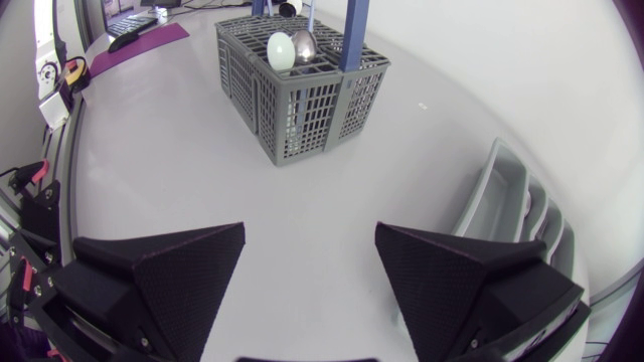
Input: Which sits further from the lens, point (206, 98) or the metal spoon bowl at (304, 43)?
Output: point (206, 98)
